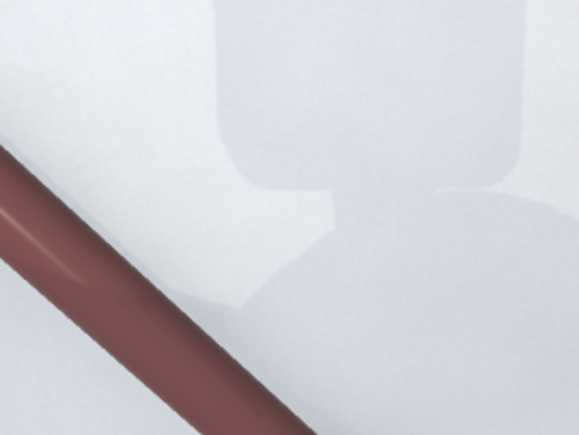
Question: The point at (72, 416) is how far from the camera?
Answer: 17.2 centimeters

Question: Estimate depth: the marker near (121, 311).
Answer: 15.4 centimeters

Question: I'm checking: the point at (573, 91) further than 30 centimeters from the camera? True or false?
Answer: false

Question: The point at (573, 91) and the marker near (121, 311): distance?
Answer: 7.3 centimeters

